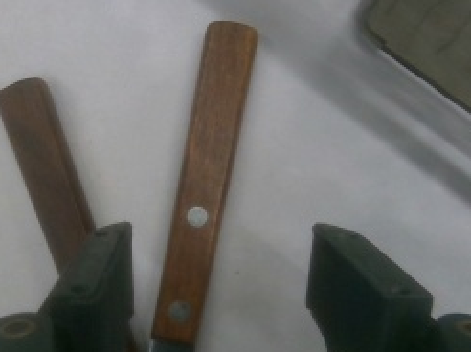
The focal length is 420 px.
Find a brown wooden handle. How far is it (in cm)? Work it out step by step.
Pixel: (228, 48)
Edges: (176, 341), (234, 23)
Size in the image = √((234 - 176)² + (341 - 23)²) = 323 px
Real size ≈ 9.6 cm
Depth = focal length · real size / size in the image = 420 · 9.6 / 323 = 12.5 cm
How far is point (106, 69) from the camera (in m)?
0.136
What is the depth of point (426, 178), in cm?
13.0
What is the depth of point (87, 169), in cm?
13.4
